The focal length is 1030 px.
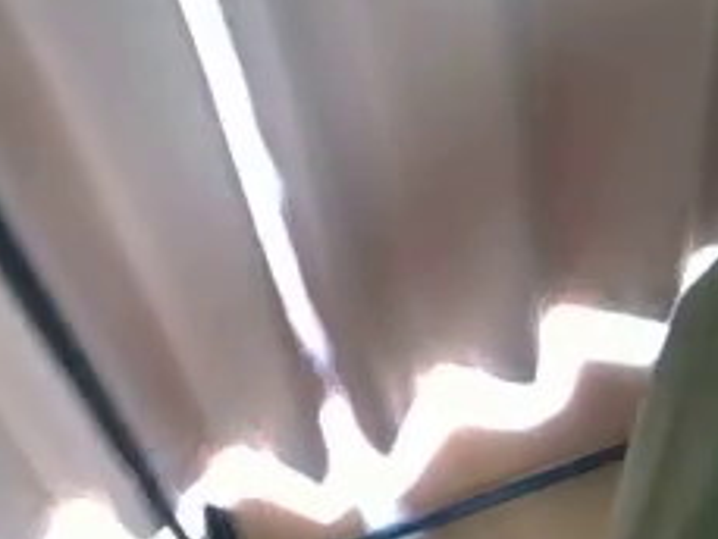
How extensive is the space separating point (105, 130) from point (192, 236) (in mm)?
123

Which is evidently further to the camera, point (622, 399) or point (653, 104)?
point (622, 399)

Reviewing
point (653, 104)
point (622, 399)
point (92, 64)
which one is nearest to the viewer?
point (92, 64)

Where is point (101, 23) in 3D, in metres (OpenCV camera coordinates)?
(-0.175, -0.164, 0.684)

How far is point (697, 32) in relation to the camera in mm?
907

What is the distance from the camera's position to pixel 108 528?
45.54 inches

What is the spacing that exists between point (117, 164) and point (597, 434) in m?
0.635

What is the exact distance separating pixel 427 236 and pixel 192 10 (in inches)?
14.34

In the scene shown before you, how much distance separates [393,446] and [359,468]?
0.152 feet

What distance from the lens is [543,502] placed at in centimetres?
111.5

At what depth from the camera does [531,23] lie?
2.752ft

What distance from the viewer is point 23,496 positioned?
1.067 meters

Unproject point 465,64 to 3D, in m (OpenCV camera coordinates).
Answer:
(0.077, -0.158, 0.834)

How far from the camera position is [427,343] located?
1100 millimetres

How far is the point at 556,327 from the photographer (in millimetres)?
1164

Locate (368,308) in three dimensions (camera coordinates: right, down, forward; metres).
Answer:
(0.003, 0.039, 0.975)

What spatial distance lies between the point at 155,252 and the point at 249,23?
26.5 centimetres

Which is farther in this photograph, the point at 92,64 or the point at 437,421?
the point at 437,421

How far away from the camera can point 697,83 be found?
94.9 centimetres

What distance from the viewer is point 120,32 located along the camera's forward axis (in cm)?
68.8

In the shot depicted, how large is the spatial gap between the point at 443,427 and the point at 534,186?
33.5 cm

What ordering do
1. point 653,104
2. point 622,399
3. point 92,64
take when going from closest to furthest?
point 92,64, point 653,104, point 622,399

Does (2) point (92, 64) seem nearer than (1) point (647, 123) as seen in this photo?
Yes
